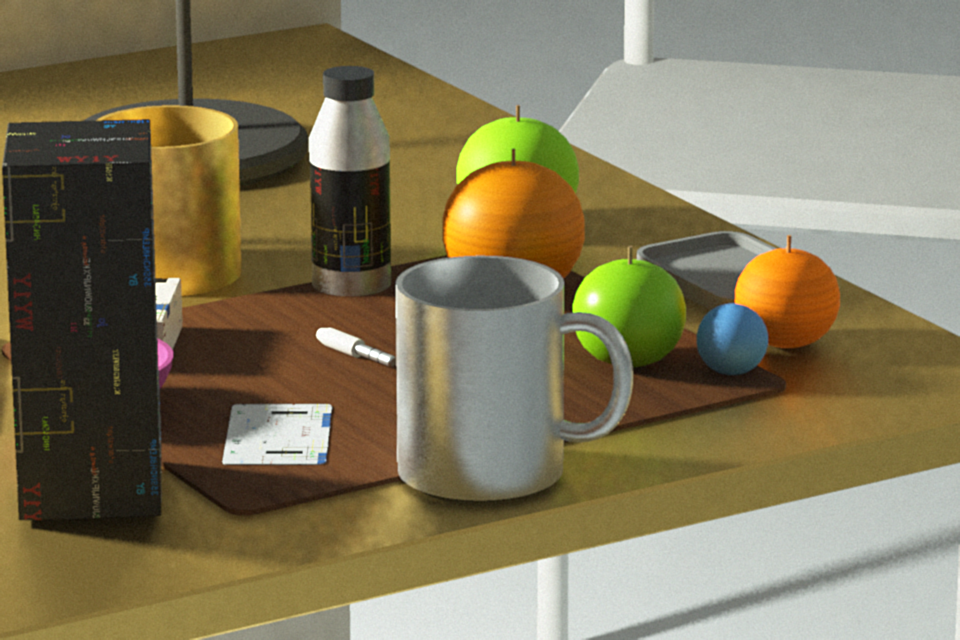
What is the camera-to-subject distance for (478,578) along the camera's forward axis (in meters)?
3.619

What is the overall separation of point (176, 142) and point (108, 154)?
0.431 meters

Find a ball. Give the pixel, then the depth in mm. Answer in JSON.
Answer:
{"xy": [732, 339], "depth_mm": 2079}

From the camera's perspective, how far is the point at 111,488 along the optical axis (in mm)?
1906

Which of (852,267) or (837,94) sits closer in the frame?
(837,94)

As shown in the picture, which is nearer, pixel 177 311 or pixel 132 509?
pixel 132 509

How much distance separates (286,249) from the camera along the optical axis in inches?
91.28

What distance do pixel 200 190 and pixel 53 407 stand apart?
0.357 meters

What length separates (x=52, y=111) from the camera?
259.8 centimetres

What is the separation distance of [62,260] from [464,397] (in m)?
0.216

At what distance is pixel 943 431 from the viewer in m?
2.044

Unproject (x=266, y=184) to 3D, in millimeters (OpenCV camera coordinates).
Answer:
(-138, -88, 2442)

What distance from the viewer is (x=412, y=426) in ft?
6.357

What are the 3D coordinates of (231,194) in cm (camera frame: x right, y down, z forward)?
(-14.8, -7.5, 224.3)

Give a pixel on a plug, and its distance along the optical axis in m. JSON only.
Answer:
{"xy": [353, 346], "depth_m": 2.126}

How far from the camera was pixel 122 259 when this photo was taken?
1865 millimetres

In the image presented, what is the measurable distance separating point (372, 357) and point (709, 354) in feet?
0.622

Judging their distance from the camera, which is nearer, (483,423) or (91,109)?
(483,423)

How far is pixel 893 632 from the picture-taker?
3.500 metres
